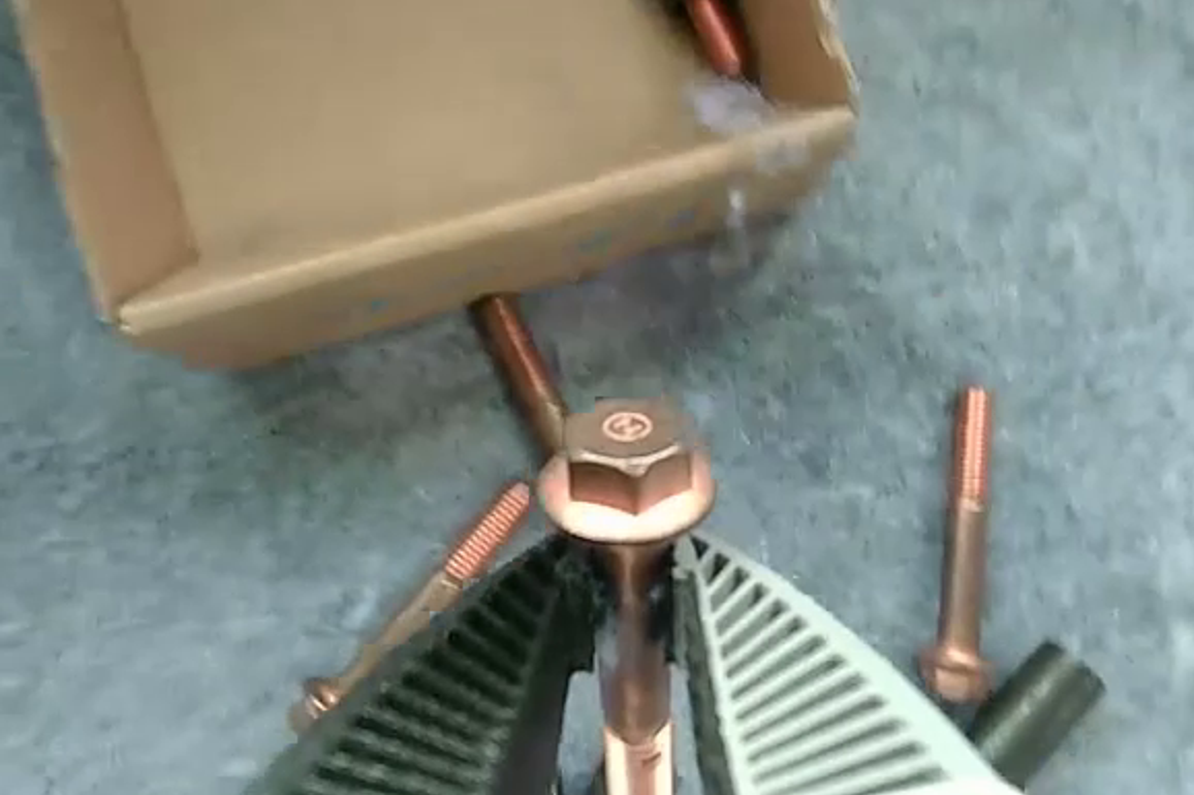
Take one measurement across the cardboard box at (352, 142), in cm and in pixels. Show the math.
Actual size ~ 15.9 cm
Opposite edges: (50, 142), (847, 142)
Size in pixels = 847 - 50 = 797 px
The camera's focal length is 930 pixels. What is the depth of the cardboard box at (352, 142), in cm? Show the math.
Distance from the camera = focal length * actual size / size in pixels = 930 * 15.9 / 797 = 18.6 cm
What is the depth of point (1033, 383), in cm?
23.7
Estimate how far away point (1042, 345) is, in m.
0.238
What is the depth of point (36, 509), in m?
0.227
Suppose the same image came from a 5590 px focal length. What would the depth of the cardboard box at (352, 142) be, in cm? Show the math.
Distance from the camera = focal length * actual size / size in pixels = 5590 * 15.9 / 797 = 111.5 cm
